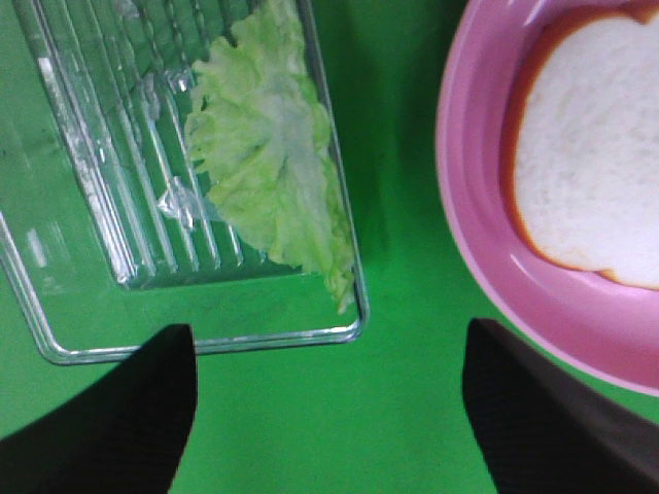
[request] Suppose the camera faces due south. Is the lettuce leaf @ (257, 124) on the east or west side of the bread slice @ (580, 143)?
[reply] east
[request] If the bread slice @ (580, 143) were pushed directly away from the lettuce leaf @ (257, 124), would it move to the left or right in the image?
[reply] right
